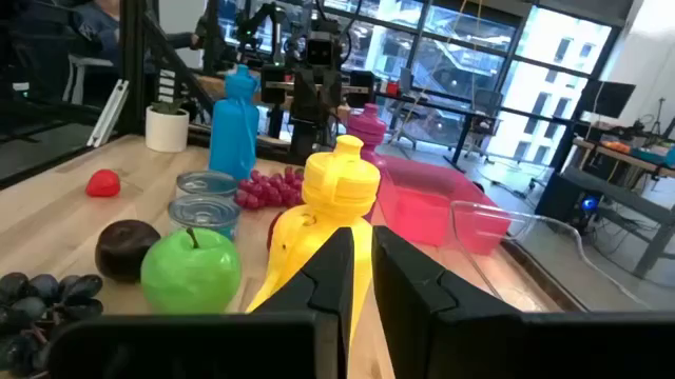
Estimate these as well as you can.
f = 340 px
Determine the left-right offset of the yellow bottle at (336,205) from the fingertips. [inches] Positive means right. -0.4
Along the gripper's pointing direction, how far is the fingertip plane from the yellow bottle at (336,205)? [inches] 3.3
